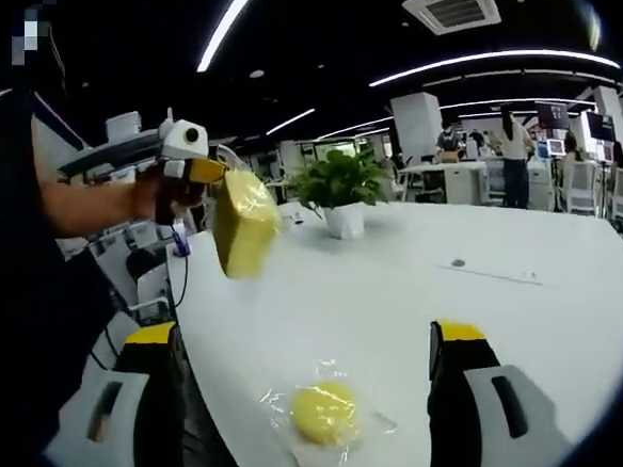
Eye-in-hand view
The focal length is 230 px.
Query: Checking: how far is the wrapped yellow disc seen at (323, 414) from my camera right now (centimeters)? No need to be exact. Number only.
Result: 19
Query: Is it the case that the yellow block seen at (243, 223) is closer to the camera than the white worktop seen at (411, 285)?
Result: yes
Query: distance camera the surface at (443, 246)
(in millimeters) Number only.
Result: 585
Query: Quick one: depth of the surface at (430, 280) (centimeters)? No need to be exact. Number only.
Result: 45
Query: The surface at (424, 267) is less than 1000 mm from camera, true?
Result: yes
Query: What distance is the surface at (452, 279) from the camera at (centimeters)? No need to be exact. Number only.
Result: 43
